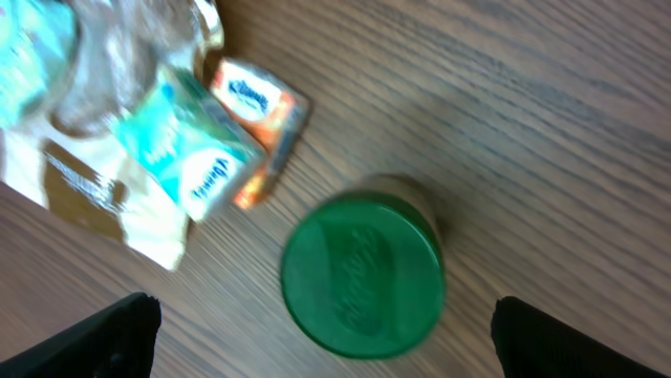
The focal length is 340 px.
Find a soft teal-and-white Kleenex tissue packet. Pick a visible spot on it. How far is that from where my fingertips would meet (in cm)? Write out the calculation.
Where the fingertips would meet: at (331, 312), depth ≈ 9.5 cm
Soft teal-and-white Kleenex tissue packet: at (187, 143), depth ≈ 17.1 cm
Ahead = object depth - fingertip depth = 17.1 - 9.5 = 7.6 cm
Right of the fingertips ≈ -7.3 cm
Down from the fingertips ≈ -5.7 cm
Distance = sqrt(ahead^2 + right^2 + down^2) = sqrt(7.6^2 + (-7.3)^2 + (-5.7)^2) = 12.0 cm
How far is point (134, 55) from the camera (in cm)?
20.4
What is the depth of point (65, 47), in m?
0.231
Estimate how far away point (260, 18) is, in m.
0.214
